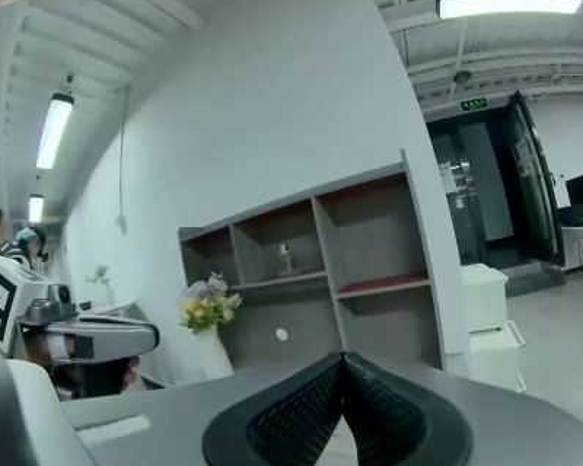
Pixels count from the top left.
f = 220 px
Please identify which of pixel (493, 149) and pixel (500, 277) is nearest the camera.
Pixel (500, 277).
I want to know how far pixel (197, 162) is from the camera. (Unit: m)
1.008m.
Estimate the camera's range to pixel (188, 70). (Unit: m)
1.123m.
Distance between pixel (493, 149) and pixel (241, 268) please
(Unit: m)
3.615m.
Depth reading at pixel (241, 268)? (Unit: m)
0.709m.
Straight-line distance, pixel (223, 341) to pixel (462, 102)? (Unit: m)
3.096m.
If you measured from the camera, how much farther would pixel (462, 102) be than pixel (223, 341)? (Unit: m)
0.849m.
